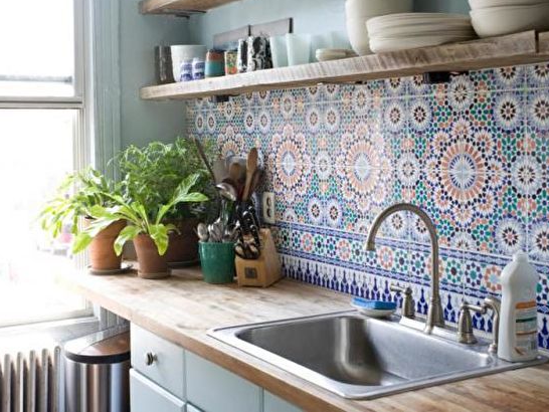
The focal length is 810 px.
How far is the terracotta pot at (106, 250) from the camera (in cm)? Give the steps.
Endpoints: (115, 221), (109, 273)
True span ≈ 20.7 cm
Span in the image = √((115 - 109)² + (273 - 221)²) = 52 px
Distance from the camera = focal length × true span / span in the image = 810 × 20.7 / 52 = 322.4 cm
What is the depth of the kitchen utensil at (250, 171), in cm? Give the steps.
Endpoints: (254, 147), (247, 200)
True span ≈ 19.9 cm
Span in the image = √((254 - 247)² + (200 - 147)²) = 53 px
Distance from the camera = focal length × true span / span in the image = 810 × 19.9 / 53 = 304.1 cm
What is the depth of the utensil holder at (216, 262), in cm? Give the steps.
Endpoints: (217, 241), (217, 284)
True span ≈ 15.4 cm
Span in the image = 284 - 241 = 43 px
Distance from the camera = focal length × true span / span in the image = 810 × 15.4 / 43 = 290.1 cm
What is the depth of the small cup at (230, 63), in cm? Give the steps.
Endpoints: (231, 48), (230, 74)
True span ≈ 9.5 cm
Span in the image = √((231 - 230)² + (74 - 48)²) = 26 px
Distance from the camera = focal length × true span / span in the image = 810 × 9.5 / 26 = 296.0 cm
